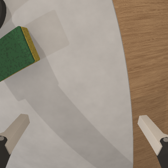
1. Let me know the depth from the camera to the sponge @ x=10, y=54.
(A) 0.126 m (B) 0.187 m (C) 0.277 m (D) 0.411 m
(B)
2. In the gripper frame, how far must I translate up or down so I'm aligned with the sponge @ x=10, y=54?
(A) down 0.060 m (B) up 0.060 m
(B)
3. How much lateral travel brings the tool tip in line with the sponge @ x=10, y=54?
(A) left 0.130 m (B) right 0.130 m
(A)
